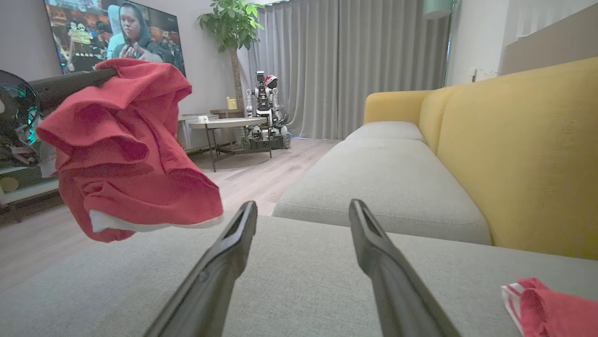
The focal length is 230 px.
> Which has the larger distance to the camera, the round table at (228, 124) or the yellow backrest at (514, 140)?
the round table
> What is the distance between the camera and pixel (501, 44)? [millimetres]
1335mm
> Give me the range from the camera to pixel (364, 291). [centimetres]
28.0cm
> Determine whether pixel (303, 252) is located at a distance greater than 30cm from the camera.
yes
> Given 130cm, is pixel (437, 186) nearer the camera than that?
yes
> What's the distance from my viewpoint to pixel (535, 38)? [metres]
1.001m
